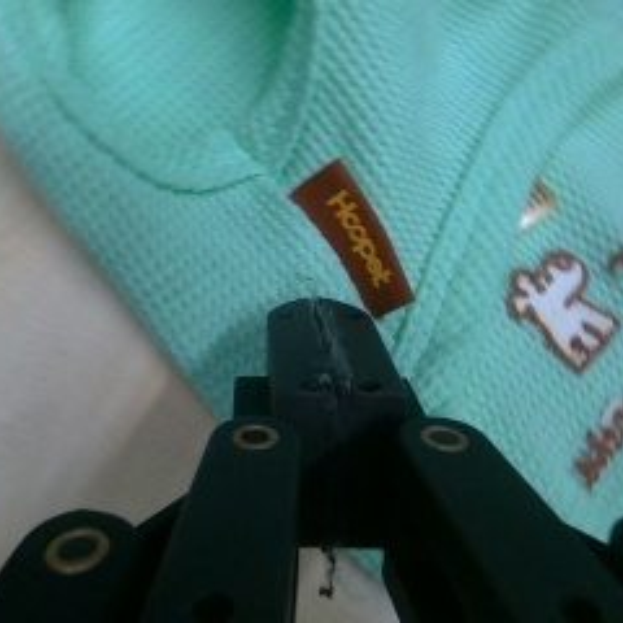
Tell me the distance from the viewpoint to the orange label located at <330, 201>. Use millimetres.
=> 102
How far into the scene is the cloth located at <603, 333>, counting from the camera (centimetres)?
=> 10.5
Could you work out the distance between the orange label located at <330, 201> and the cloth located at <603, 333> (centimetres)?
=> 5.7
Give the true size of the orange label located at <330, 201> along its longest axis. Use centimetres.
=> 2.8
